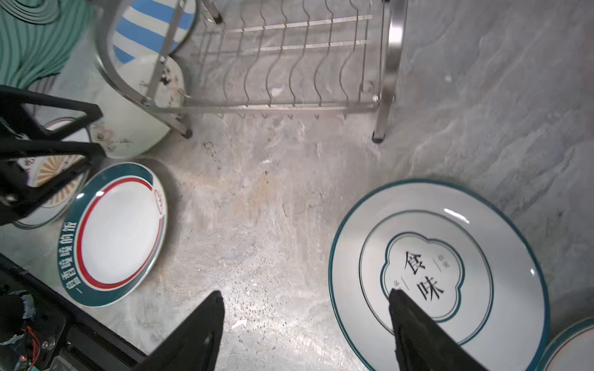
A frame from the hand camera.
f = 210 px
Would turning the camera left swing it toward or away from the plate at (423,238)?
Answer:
Away from
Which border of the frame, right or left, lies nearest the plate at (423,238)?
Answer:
Right
